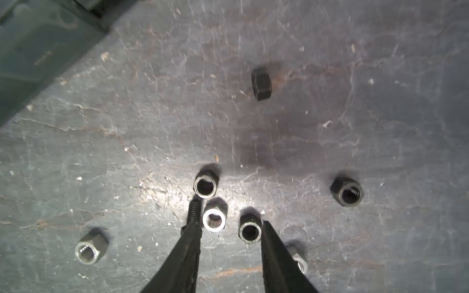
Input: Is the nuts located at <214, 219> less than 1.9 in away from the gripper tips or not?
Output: no
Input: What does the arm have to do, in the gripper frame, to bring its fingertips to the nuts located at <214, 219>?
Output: left 0.5 in; down 1.7 in; forward 1.8 in
